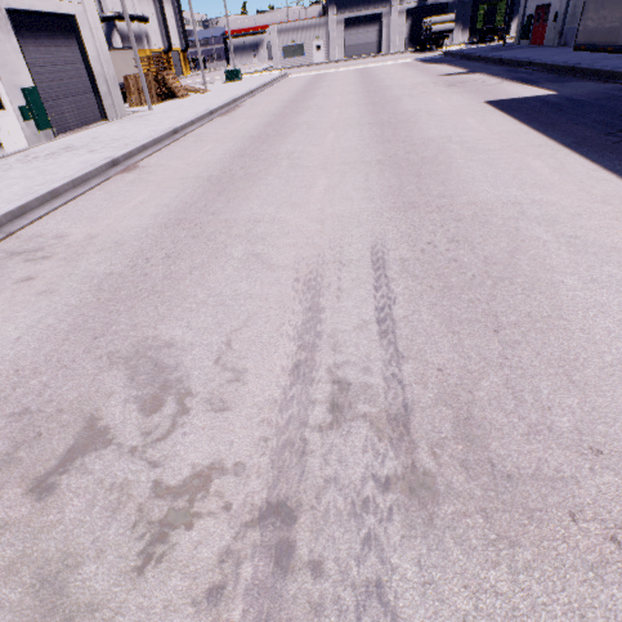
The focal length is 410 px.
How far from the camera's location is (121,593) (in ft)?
6.31

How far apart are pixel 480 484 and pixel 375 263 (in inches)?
118

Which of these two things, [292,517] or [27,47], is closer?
[292,517]

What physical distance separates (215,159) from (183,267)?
22.6ft

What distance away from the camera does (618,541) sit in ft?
6.78

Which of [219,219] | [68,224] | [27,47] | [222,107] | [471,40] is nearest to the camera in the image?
[219,219]

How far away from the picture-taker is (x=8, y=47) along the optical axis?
15698mm

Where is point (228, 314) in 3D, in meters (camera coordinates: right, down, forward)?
(-0.86, 0.05, 4.19)

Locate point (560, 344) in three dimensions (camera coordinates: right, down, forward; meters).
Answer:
(1.95, 0.28, 3.42)

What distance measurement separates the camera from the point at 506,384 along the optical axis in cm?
306

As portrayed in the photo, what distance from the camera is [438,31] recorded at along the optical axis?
158ft

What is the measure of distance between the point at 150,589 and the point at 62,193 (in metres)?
9.60

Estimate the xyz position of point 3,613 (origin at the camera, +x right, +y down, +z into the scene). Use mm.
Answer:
(-1553, 1526, 1854)

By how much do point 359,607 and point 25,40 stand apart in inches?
909

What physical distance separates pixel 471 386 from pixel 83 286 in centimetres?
462

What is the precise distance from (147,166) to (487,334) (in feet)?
34.7

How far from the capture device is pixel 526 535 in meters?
2.11

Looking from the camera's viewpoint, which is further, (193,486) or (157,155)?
(157,155)

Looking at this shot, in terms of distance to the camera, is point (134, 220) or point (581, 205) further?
point (134, 220)

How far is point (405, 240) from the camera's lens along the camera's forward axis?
214 inches

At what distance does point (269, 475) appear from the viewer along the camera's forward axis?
8.16ft

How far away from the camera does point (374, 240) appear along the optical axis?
5.53 metres

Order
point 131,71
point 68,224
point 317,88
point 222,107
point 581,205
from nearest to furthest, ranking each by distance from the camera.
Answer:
1. point 581,205
2. point 68,224
3. point 222,107
4. point 317,88
5. point 131,71
